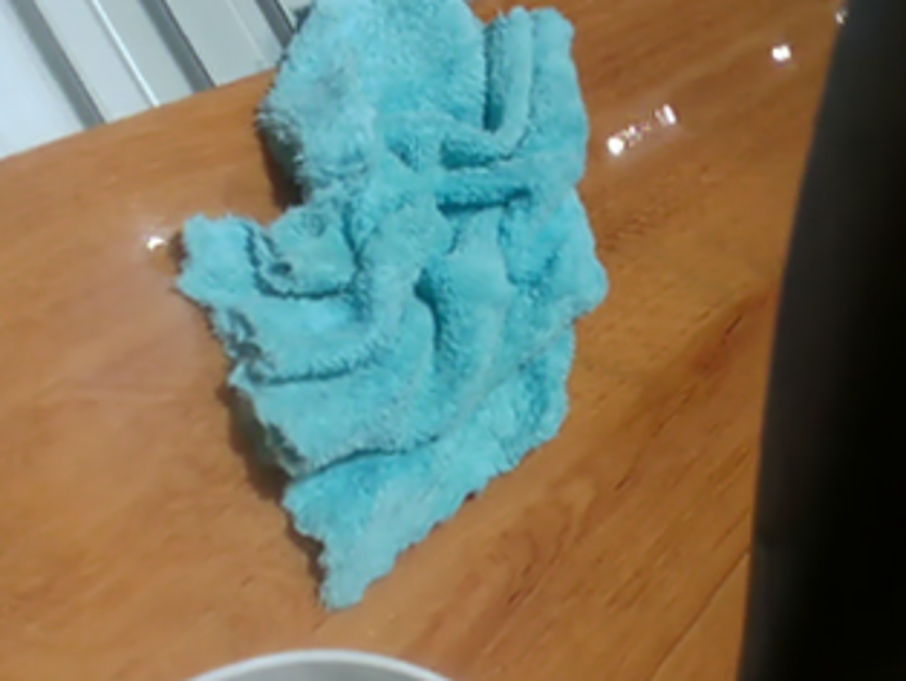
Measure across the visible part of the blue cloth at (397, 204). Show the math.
Real span ≈ 17.1 cm
Edge pixels: (310, 14), (516, 463)
Span in pixels = sqrt((516 - 310)^2 + (463 - 14)^2) = 494 px
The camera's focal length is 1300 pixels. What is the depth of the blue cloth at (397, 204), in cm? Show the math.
Depth = focal length * real span / span in pixels = 1300 * 17.1 / 494 = 45.0 cm
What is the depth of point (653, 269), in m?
0.558
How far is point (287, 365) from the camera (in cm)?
39.0
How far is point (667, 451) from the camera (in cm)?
52.9
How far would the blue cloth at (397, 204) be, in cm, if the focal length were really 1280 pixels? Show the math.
Depth = focal length * real span / span in pixels = 1280 * 17.1 / 494 = 44.3 cm
